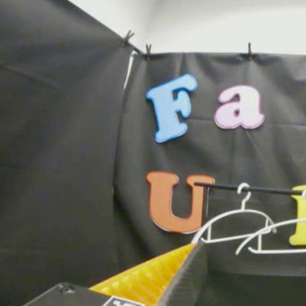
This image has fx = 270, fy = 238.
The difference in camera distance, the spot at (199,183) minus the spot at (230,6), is -3.2 feet.
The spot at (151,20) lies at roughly 7.4 feet from the camera.
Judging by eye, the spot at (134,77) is 4.2 feet from the camera.
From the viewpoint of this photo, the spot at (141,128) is 4.0 feet away.
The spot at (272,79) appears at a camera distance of 3.3 feet.
